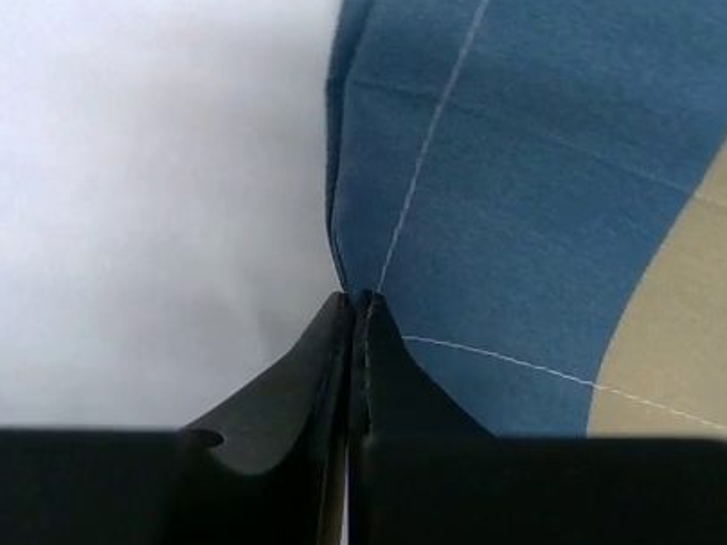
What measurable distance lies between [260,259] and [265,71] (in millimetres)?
45

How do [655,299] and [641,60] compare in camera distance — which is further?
[655,299]

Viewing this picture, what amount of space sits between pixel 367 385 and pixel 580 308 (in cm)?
9.6

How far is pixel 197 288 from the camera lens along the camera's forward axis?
174 mm

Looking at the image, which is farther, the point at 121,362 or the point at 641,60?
the point at 121,362

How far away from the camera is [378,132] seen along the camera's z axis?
16.1 cm

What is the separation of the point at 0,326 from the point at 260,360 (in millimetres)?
64

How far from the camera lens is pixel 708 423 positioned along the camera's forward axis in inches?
7.42

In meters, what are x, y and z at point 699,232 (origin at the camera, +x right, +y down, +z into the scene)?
(0.082, -0.010, 0.169)

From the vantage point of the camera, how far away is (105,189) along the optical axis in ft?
0.543

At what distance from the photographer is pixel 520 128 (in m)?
0.160

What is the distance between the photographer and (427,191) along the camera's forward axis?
0.166 metres

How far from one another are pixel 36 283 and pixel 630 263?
0.145 meters

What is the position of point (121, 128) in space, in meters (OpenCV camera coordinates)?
(-0.055, -0.033, 0.161)

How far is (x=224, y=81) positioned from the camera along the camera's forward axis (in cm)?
15.7

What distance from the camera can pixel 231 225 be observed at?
16.8 cm

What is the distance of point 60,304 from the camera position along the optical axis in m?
0.175

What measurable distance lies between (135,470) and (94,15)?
0.471 ft

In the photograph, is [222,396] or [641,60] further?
[222,396]

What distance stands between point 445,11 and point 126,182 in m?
0.083

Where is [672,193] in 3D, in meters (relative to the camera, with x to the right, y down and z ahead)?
(0.074, -0.019, 0.166)
